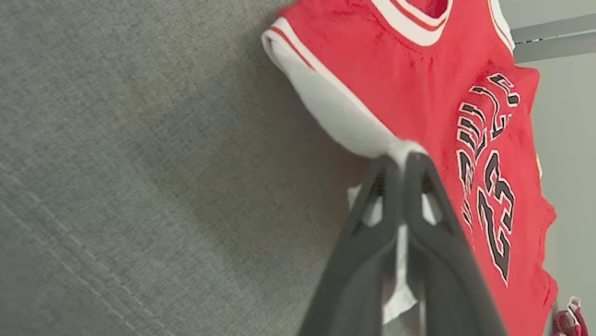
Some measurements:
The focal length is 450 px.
Q1. Find how much deeper the surface at (588, 270) is than the surface at (298, 169) in this image.
(A) 185.2 cm
(B) 39.7 cm
(C) 85.8 cm
(D) 18.4 cm
A1. C

Q2. Find how much deeper the surface at (184, 306) is than the surface at (65, 251) in this image.
(A) 2.6 cm
(B) 1.3 cm
A2. A

Q3. How far into the scene is the surface at (292, 60), counting from the camera?
(A) 18.2 cm
(B) 8.8 cm
(C) 4.3 cm
(D) 2.1 cm
A3. A

Q4. What's the spatial distance between the surface at (199, 295) and the surface at (298, 169)?
(A) 3.1 cm
(B) 6.7 cm
A4. B

Q5. What distance separates the surface at (199, 295) from the camera?
(A) 9.8 cm
(B) 18.9 cm
(C) 36.5 cm
A5. B

Q6. Check: the surface at (87, 261) nearer than 29 cm to camera?
(A) No
(B) Yes
A6. B

Q7. Straight-line distance, the surface at (65, 251) to the surface at (87, 261)?
A7. 0.8 cm

